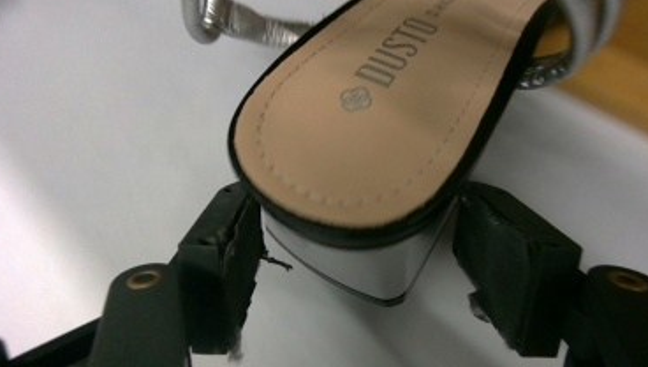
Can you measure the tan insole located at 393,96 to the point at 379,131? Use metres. 0.011 metres.
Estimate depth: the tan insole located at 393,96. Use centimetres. 8.7 centimetres.
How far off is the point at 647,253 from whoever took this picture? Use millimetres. 123 millimetres.
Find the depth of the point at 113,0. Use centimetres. 20.9 centimetres.
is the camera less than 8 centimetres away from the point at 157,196 No.
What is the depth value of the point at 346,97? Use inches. 3.5 inches.
